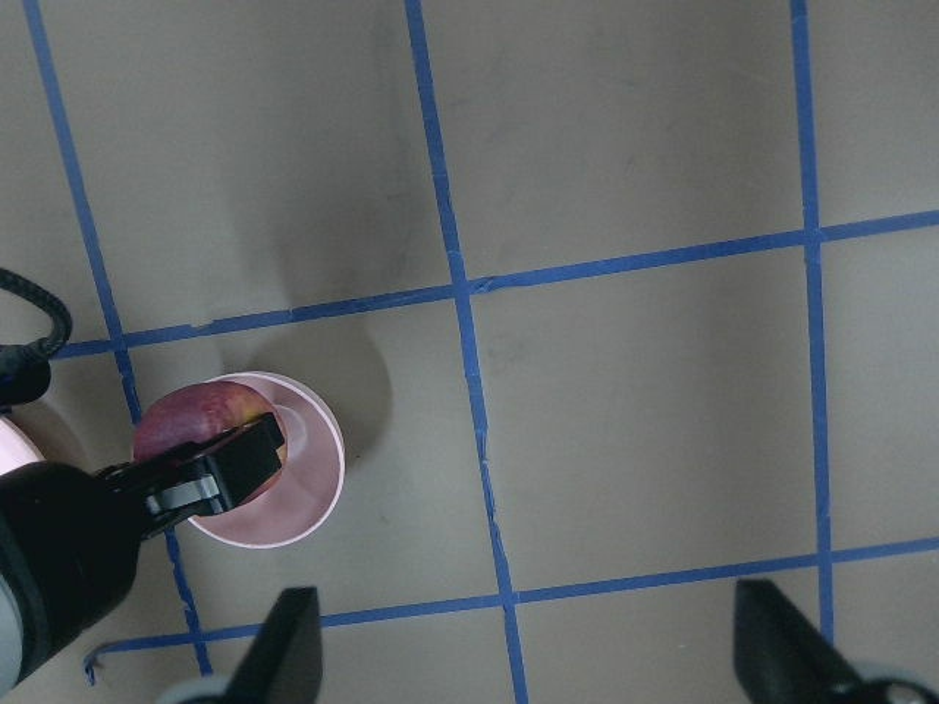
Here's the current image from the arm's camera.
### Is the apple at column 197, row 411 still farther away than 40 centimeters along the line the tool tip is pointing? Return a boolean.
false

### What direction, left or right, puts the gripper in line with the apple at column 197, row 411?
For the apple at column 197, row 411, it's left.

